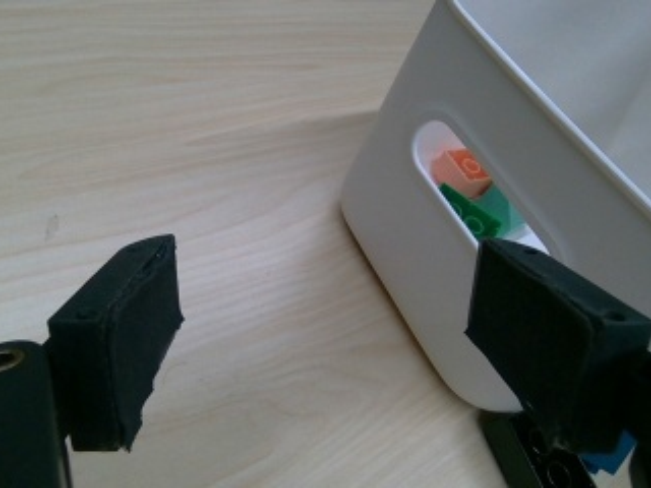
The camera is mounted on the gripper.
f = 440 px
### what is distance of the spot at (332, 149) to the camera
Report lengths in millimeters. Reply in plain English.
About 329 millimeters.

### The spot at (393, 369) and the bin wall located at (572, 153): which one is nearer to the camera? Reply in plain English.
The bin wall located at (572, 153), I think.

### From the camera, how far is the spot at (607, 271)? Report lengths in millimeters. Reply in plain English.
It's 152 millimeters away.

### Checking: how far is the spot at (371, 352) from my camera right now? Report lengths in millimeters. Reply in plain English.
Maybe 249 millimeters.

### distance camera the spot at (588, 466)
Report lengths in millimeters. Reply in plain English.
Close to 240 millimeters.

